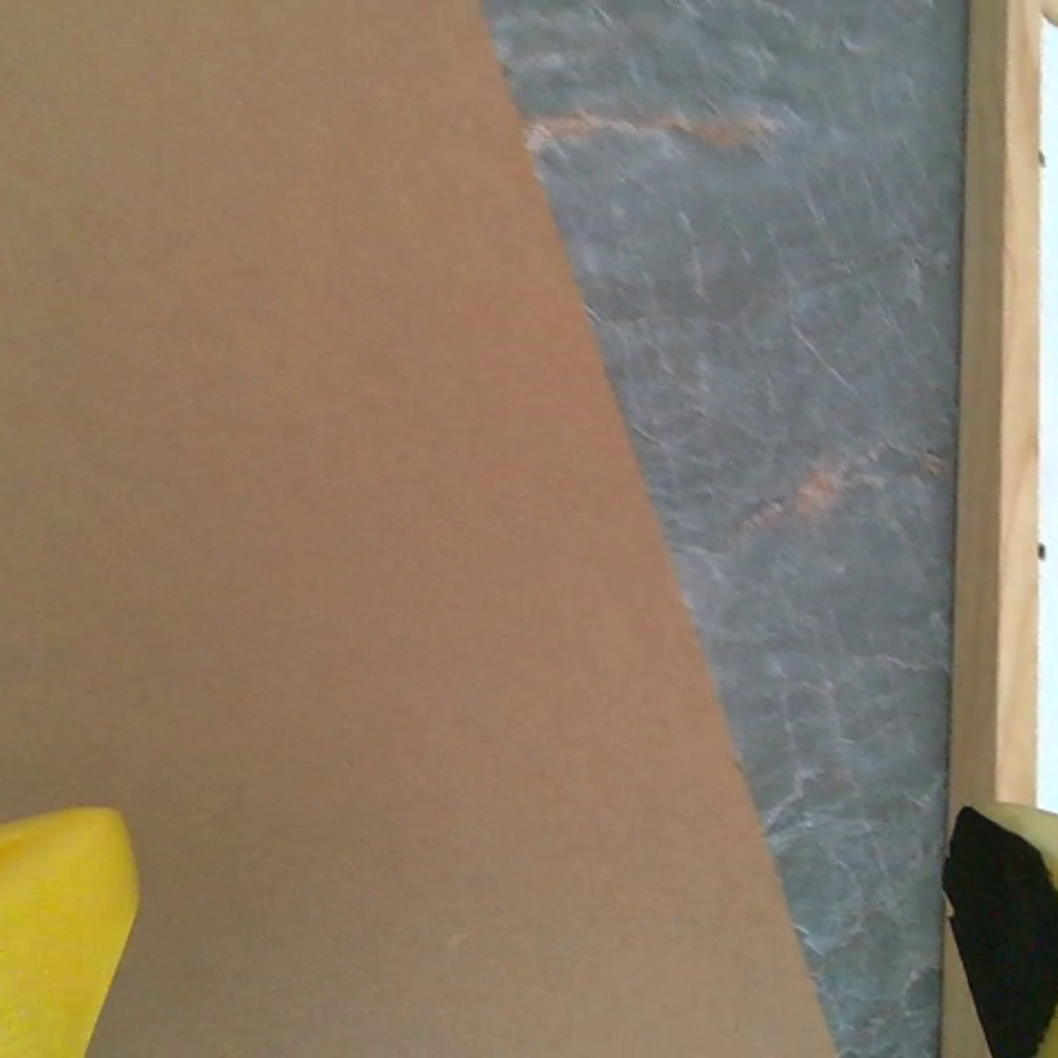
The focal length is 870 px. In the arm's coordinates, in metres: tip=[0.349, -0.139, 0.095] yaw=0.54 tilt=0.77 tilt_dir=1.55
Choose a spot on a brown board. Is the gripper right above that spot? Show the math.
Brown board: at (243, 530)
Spot straight below the gripper: (348, 782)
Offset right in the picture: about -0.021 m
Offset up in the picture: about 0.048 m
Picture right, in the arm's axes = (cos(yaw), sin(yaw)) = (cos(0.54), sin(0.54)) = (0.858, 0.514)
Picture up, in the arm's axes = (-sin(yaw), cos(yaw)) = (-0.514, 0.858)
Move = offset right * picture right + offset up * picture up = -0.021 * (0.858, 0.514) + 0.048 * (-0.514, 0.858) = (-0.043, 0.030) m
New position = tip + move = (0.349, -0.139) + (-0.043, 0.030) = (0.306, -0.109) m
Distance to move = sqrt((-0.043)^2 + 0.030^2) = 0.052 m
Lined up (within 0.02 m)? 0.052 >= 0.02, so no
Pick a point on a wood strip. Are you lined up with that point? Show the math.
Wood strip: at (999, 490)
Spot straight below the gripper: (348, 782)
Offset right in the picture: about 0.172 m
Offset up in the picture: about 0.068 m
Picture right, in the arm's axes = (cos(yaw), sin(yaw)) = (cos(0.54), sin(0.54)) = (0.858, 0.514)
Picture up, in the arm's axes = (-sin(yaw), cos(yaw)) = (-0.514, 0.858)
Move = offset right * picture right + offset up * picture up = 0.172 * (0.858, 0.514) + 0.068 * (-0.514, 0.858) = (0.113, 0.147) m
New position = tip + move = (0.349, -0.139) + (0.113, 0.147) = (0.462, 0.008) m
Distance to move = sqrt(0.113^2 + 0.147^2) = 0.185 m
Lined up (within 0.02 m)? 0.185 >= 0.02, so no
